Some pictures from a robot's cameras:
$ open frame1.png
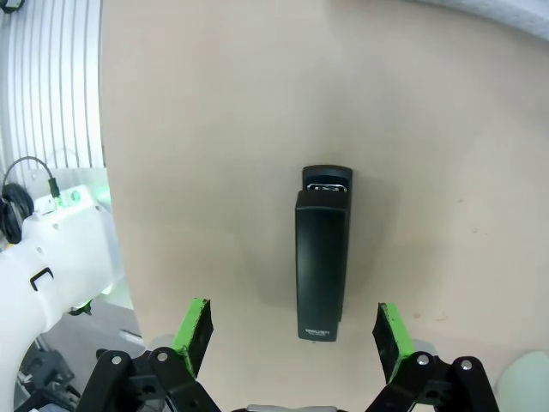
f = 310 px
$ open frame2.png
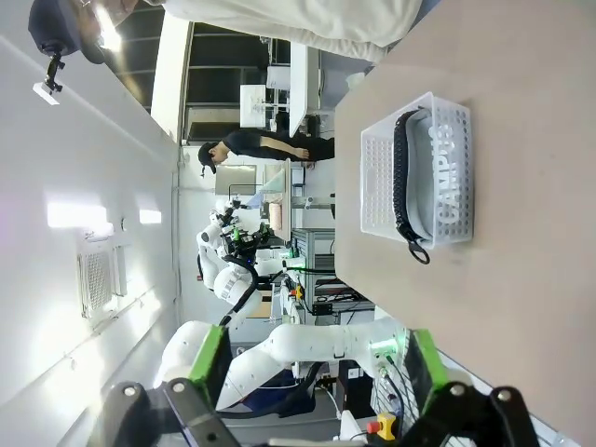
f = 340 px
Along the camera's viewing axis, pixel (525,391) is 30.6 cm out.
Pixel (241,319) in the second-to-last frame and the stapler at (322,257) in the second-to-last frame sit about 12.8 cm from each other.
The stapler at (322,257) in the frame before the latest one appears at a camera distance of 16.6 cm.
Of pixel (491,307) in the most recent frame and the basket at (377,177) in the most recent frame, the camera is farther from the basket at (377,177) in the most recent frame.
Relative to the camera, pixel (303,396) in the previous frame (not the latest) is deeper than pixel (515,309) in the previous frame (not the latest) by 8.1 cm.
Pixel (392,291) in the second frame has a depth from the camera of 70.8 cm.
